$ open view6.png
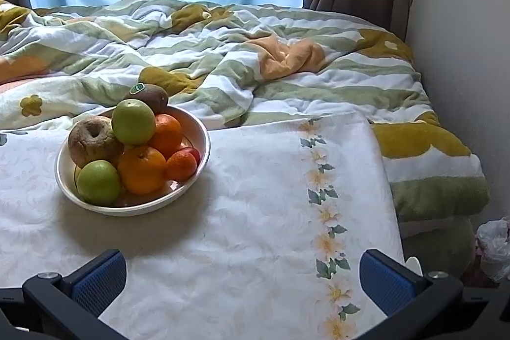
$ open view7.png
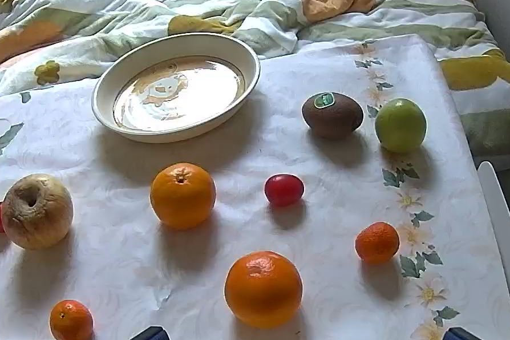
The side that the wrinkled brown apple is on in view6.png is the left.
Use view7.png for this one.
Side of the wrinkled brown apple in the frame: left.
